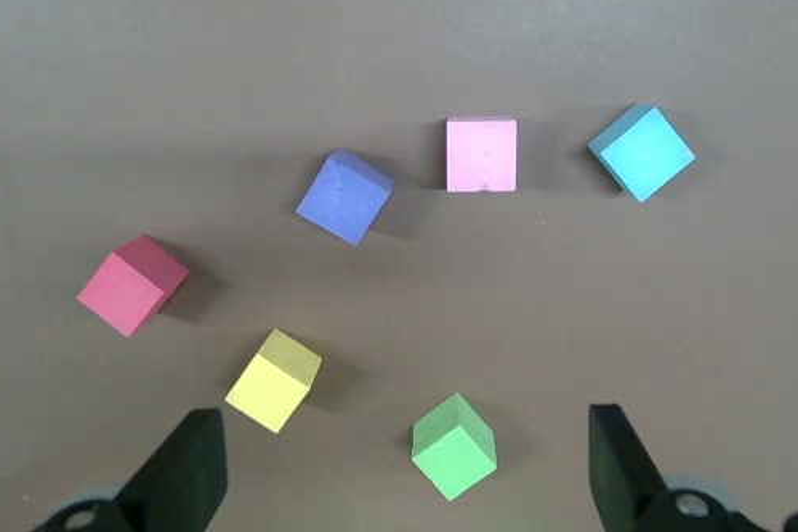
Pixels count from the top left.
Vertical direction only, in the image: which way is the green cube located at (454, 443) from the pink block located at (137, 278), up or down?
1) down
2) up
1
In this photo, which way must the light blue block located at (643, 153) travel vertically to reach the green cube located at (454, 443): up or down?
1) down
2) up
1
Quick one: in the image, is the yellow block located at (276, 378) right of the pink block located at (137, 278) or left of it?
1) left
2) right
2
